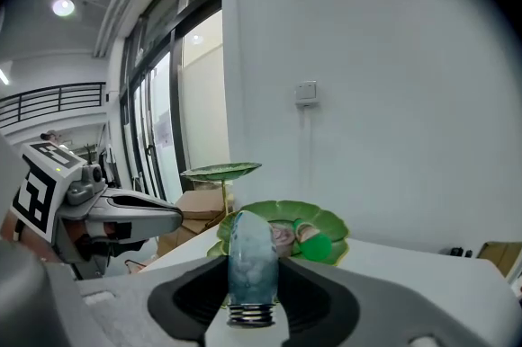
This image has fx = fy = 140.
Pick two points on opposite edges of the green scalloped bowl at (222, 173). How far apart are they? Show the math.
Actual size ≈ 13.7 cm
Edge pixels: (183, 176), (254, 169)
Size in pixels = √((254 - 183)² + (176 - 169)²) = 71 px
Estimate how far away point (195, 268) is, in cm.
7.8
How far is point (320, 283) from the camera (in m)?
0.061
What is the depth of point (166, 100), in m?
1.292
